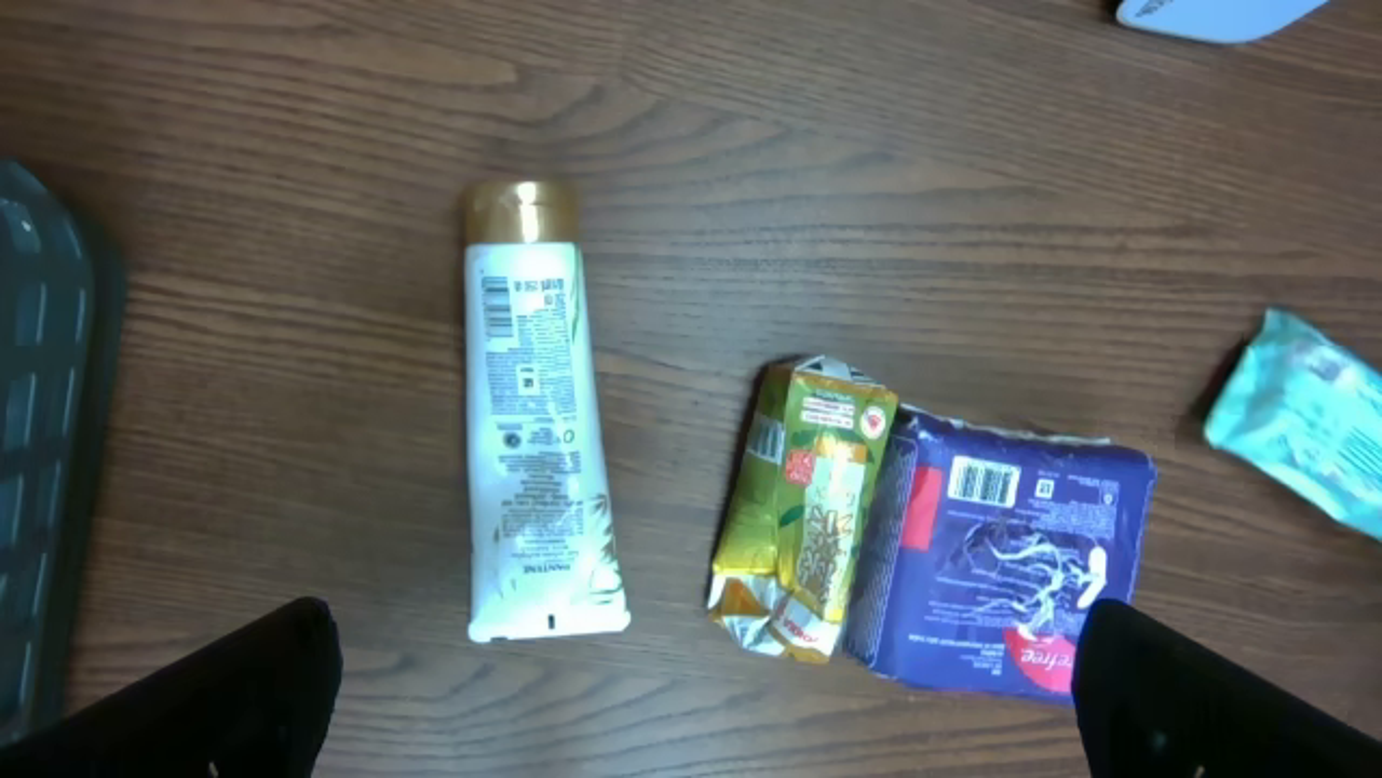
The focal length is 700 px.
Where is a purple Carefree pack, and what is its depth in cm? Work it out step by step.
Position in the image: (1009, 508)
Edges: (866, 534), (1133, 587)
Size in the image = sqrt((1133 - 866)^2 + (587 - 534)^2) = 272 px
Actual size ≈ 13.1 cm
Depth = focal length * actual size / size in the image = 700 * 13.1 / 272 = 33.7 cm
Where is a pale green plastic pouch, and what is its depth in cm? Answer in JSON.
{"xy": [1298, 409], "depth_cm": 37.2}
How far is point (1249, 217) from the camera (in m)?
0.384
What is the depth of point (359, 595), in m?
0.333
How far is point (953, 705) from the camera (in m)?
0.384
